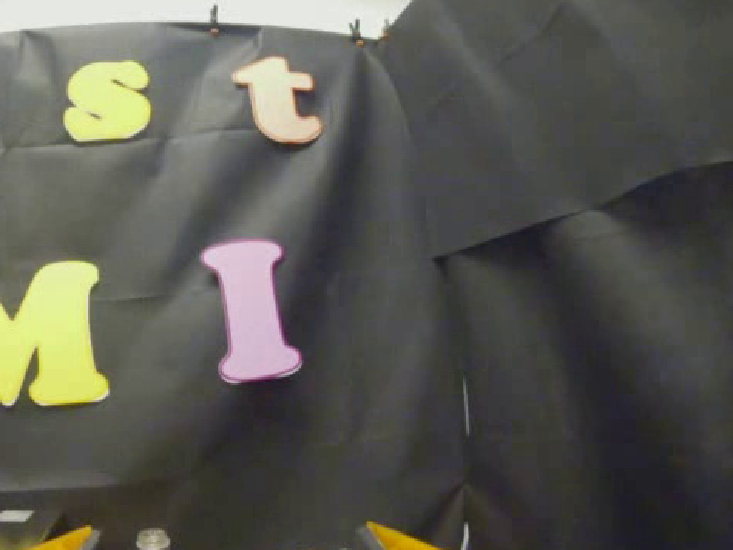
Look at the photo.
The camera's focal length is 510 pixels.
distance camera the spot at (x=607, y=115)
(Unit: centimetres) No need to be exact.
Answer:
66 centimetres
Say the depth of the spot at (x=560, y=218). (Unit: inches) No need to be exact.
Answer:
31 inches
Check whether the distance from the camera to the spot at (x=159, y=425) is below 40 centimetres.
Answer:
nope
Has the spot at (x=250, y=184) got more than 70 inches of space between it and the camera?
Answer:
nope
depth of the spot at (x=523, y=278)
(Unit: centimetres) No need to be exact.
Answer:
87 centimetres
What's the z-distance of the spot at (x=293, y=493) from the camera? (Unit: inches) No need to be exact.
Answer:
34 inches
